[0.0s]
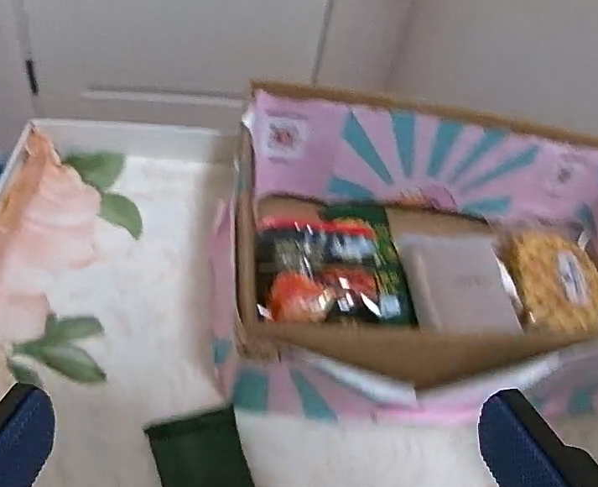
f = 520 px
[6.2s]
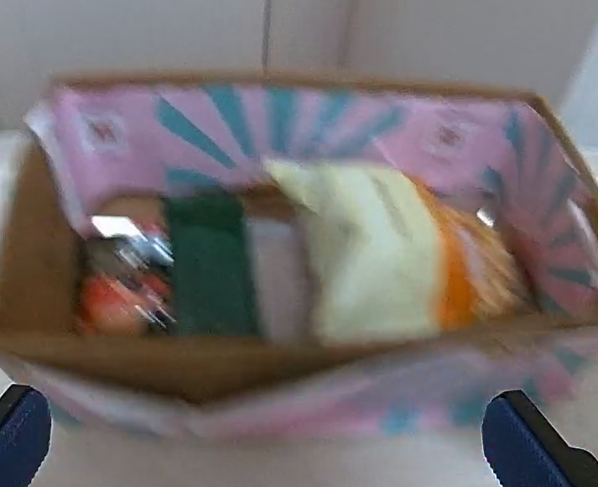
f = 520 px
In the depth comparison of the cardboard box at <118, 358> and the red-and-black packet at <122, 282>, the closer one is the cardboard box.
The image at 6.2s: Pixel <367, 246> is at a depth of 24.2 cm.
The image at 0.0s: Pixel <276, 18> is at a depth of 114.1 cm.
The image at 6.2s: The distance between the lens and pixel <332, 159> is 33.8 cm.
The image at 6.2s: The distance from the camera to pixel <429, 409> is 26.5 cm.
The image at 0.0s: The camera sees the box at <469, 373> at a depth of 24.3 cm.
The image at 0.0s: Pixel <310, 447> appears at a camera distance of 28.1 cm.
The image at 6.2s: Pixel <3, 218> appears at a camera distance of 21.0 cm.
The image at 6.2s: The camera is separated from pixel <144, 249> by 29.1 cm.
